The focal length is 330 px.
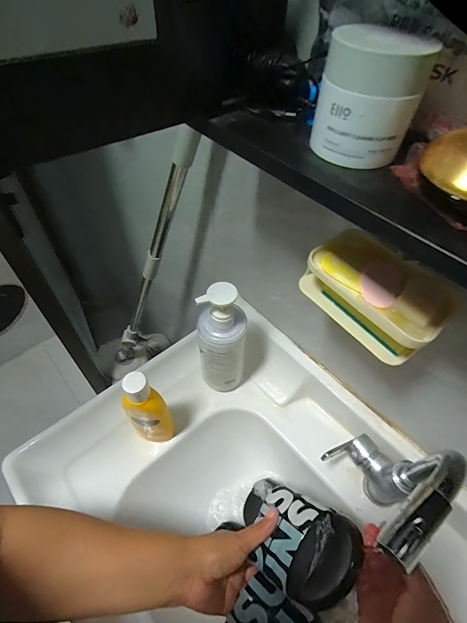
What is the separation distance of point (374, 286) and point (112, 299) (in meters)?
1.570

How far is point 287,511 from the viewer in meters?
0.403

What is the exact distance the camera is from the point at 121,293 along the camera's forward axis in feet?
5.527

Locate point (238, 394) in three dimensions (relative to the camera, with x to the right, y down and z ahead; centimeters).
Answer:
(1.0, 15.8, 62.8)

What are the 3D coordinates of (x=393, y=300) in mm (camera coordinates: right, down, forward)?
(148, -10, 304)

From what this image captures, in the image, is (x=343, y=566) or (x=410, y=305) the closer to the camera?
(x=410, y=305)

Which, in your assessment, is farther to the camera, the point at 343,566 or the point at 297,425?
the point at 297,425

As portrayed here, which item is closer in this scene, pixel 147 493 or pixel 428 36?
pixel 428 36

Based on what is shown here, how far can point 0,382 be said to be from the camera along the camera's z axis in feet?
4.988

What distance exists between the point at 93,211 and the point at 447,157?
110.4cm

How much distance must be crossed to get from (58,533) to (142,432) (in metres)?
0.194

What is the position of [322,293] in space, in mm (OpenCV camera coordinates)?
(96, -19, 356)

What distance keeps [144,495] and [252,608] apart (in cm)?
23.4

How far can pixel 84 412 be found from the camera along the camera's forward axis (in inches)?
21.85

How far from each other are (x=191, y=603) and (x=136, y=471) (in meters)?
0.222

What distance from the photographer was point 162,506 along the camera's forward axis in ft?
1.805

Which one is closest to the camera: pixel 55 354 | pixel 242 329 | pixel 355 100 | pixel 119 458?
pixel 355 100

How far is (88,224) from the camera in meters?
1.165

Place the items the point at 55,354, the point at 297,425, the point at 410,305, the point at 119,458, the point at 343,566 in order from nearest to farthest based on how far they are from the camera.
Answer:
the point at 410,305 → the point at 343,566 → the point at 119,458 → the point at 297,425 → the point at 55,354

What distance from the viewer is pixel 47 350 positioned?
1.624m

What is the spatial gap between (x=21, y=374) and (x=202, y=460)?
1.368m

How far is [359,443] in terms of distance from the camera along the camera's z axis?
49.5 centimetres

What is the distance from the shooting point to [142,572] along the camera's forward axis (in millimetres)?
334
